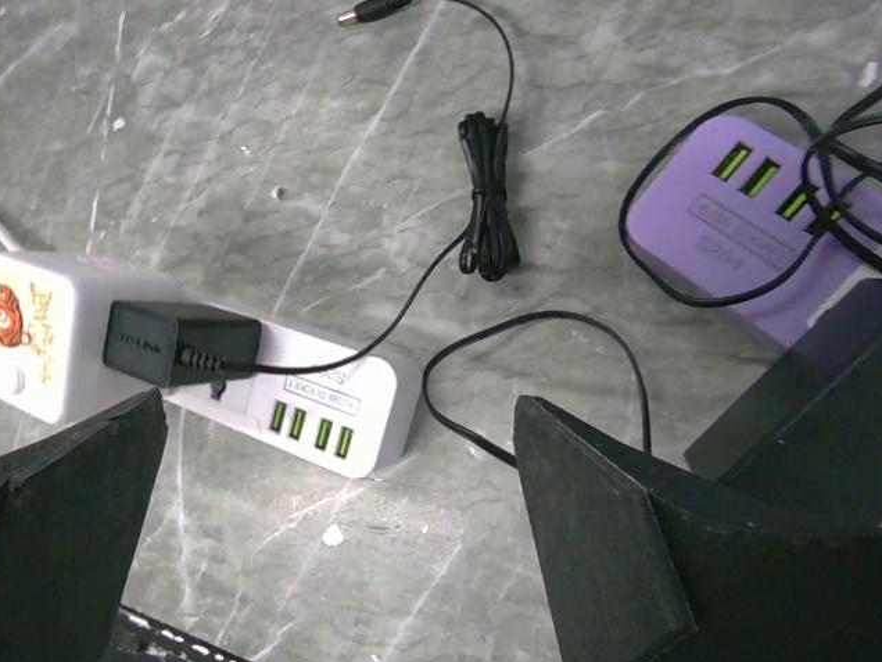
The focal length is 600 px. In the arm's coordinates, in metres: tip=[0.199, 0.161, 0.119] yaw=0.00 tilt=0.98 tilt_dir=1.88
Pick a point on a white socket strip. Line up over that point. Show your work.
White socket strip: pixel (333, 417)
Going straight down, the gripper lands at: (462, 386)
Error right in the image ≈ -0.042 m
Error up in the image ≈ -0.011 m
Image right, in the arm's axes = (cos(yaw), sin(yaw)) = (cos(0.00), sin(0.00)) = (1.000, 0.000)
Image up, in the arm's axes = (-sin(yaw), cos(yaw)) = (0.000, 1.000)
Move = error right × image right + error up × image up = -0.042 × (1.000, 0.000) + (-0.011) × (0.000, 1.000) = (-0.042, -0.011) m
Target = tip + move = (0.199, 0.161) + (-0.042, -0.011) = (0.157, 0.150) m
Distance to move = √((-0.042)² + (-0.011)²) = 0.043 m
Lined up before the move (within 0.02 m)? 0.043 ≥ 0.02, so no
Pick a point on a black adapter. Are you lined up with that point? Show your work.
Black adapter: pixel (162, 333)
Going straight down, the gripper lands at: (462, 386)
Error right in the image ≈ -0.082 m
Error up in the image ≈ 0.020 m
Image right, in the arm's axes = (cos(yaw), sin(yaw)) = (cos(0.00), sin(0.00)) = (1.000, 0.000)
Image up, in the arm's axes = (-sin(yaw), cos(yaw)) = (0.000, 1.000)
Move = error right × image right + error up × image up = -0.082 × (1.000, 0.000) + 0.020 × (0.000, 1.000) = (-0.082, 0.020) m
Target = tip + move = (0.199, 0.161) + (-0.082, 0.020) = (0.117, 0.181) m
Distance to move = √((-0.082)² + 0.020²) = 0.084 m
Lined up (within 0.02 m)? 0.084 ≥ 0.02, so no
